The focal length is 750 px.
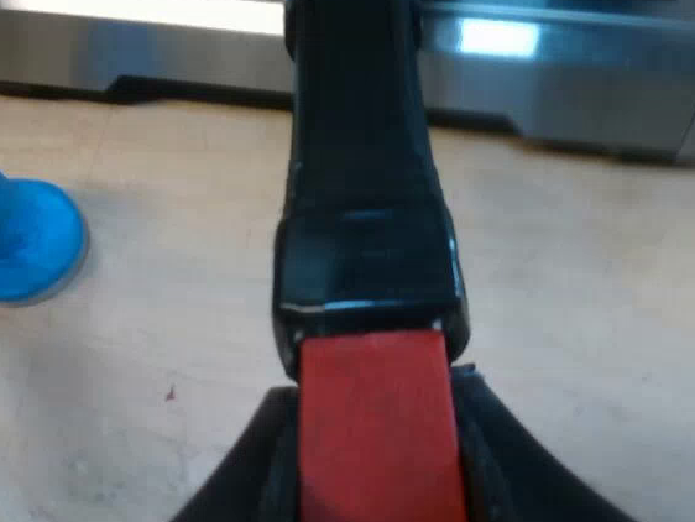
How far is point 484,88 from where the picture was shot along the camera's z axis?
0.272m

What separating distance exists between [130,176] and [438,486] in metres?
0.253

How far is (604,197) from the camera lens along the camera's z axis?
0.968ft

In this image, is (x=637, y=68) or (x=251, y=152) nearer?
(x=637, y=68)

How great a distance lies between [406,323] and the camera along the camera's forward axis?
96mm

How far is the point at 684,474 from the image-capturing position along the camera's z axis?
25.3cm

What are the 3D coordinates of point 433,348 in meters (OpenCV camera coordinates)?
(0.011, 0.011, 0.095)

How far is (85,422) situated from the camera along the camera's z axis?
0.271 metres

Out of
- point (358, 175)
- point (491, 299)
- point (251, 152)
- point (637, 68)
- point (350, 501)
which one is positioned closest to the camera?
point (350, 501)

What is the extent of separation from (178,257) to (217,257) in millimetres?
15

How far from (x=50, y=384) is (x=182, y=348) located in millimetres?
49

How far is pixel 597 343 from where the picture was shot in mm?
272

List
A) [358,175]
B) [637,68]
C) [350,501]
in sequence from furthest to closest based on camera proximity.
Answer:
[637,68] > [358,175] > [350,501]

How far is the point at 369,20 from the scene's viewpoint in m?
0.132

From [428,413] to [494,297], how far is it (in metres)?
0.196

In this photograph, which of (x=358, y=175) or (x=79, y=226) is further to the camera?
(x=79, y=226)

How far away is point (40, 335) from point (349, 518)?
9.06 inches

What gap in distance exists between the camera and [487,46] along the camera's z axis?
261mm

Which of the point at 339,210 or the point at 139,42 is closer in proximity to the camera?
the point at 339,210

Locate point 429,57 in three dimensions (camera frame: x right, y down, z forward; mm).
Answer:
(29, -72, 266)

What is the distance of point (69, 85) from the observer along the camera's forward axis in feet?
1.014

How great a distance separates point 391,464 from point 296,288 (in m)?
0.025

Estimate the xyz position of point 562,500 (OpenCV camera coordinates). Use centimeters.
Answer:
(2.1, 2.4, 7.6)
